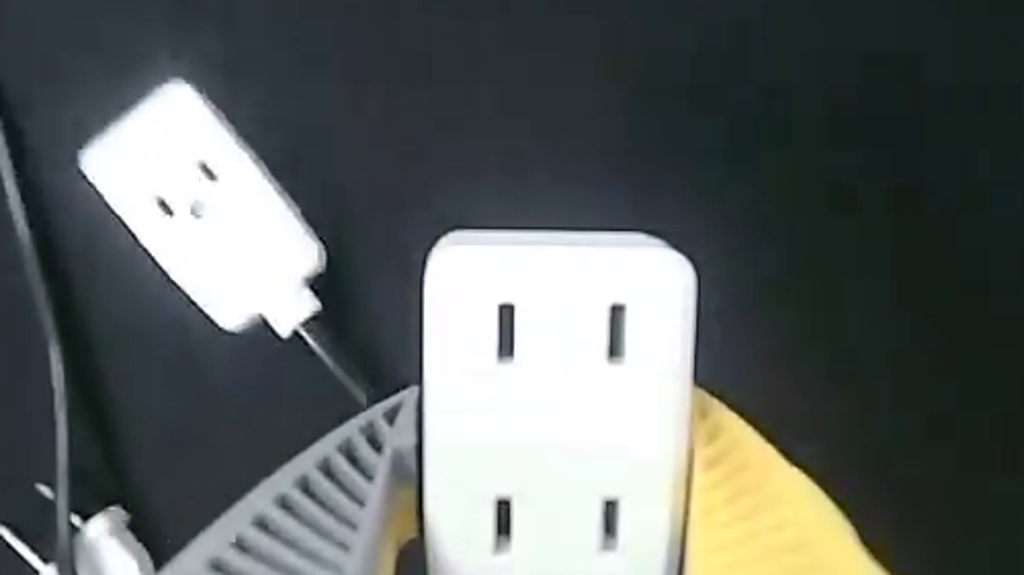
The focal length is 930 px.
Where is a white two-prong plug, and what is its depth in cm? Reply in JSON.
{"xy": [556, 332], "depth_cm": 10.9}
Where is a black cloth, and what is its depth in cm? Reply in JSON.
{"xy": [850, 43], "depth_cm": 22.6}
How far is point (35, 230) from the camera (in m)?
0.216
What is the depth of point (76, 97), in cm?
21.7
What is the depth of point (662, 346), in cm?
10.9
